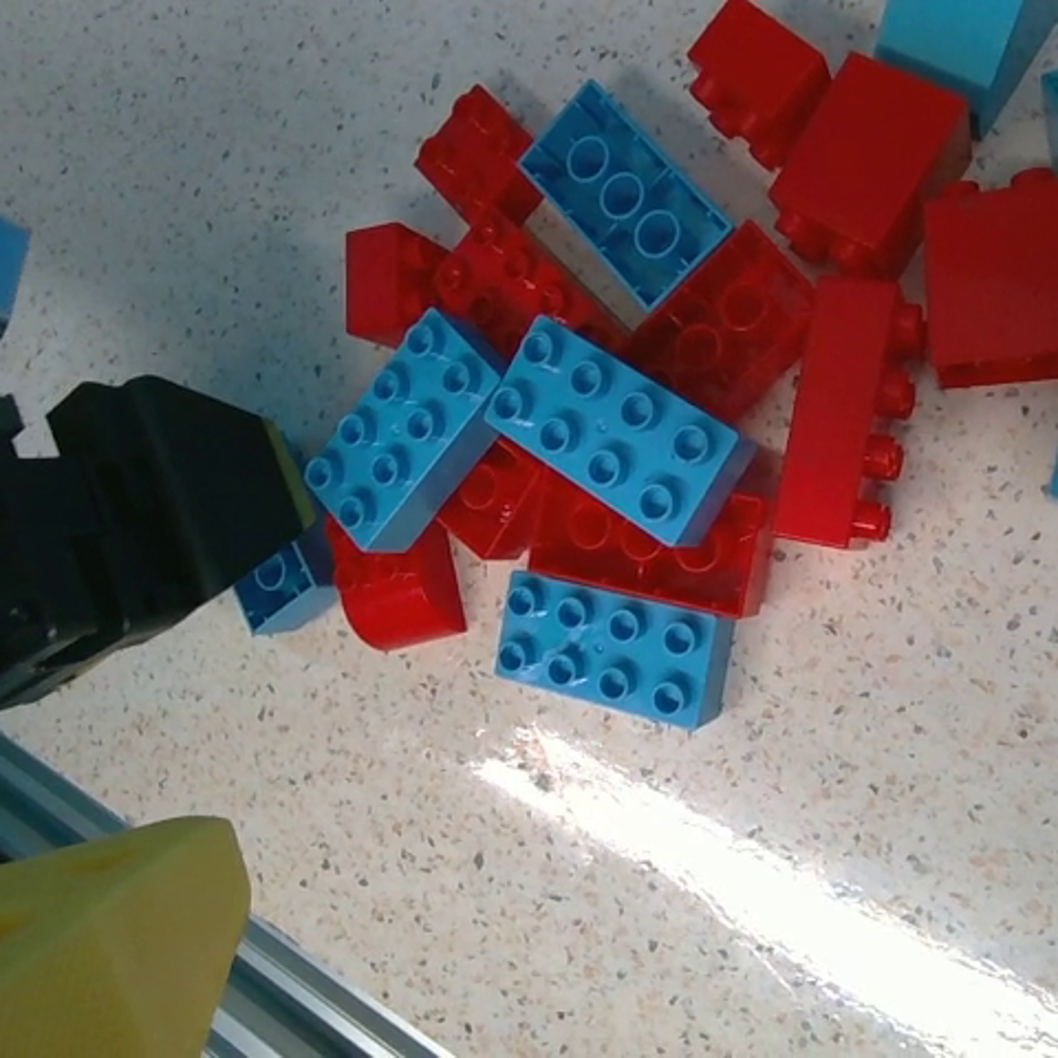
What's the red lego brick at (884, 142)'s width? (in inches) Leave out the unit. Answer: 1.3
Depth estimate for the red lego brick at (884, 142), please. (in inches) Leave out the unit. Answer: 7.9
